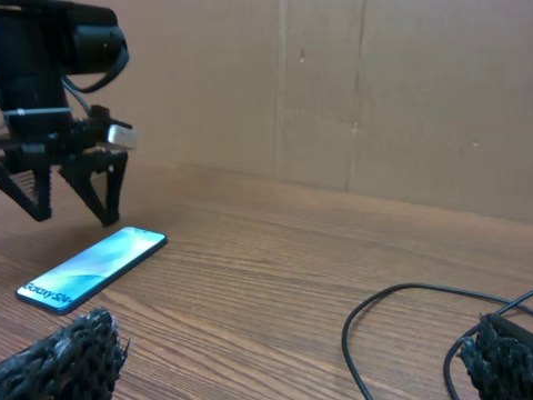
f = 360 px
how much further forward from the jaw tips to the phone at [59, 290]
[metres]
Approximately 0.233 metres.
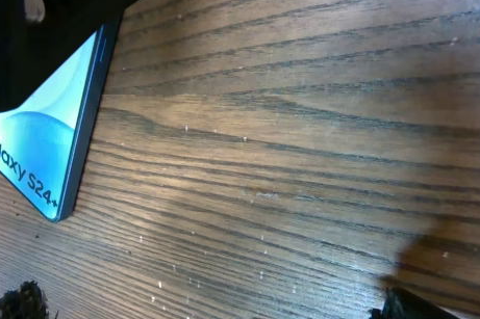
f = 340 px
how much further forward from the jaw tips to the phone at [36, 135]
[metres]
Approximately 0.085 metres.
